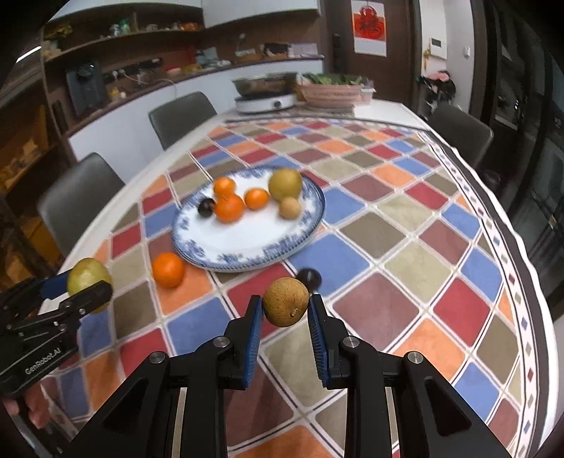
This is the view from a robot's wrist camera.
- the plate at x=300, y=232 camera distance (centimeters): 25.0
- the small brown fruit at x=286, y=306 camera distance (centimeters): 10.5
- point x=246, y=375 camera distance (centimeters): 6.2
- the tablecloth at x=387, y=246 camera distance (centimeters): 23.8
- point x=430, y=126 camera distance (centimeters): 58.7
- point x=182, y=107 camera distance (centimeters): 76.2
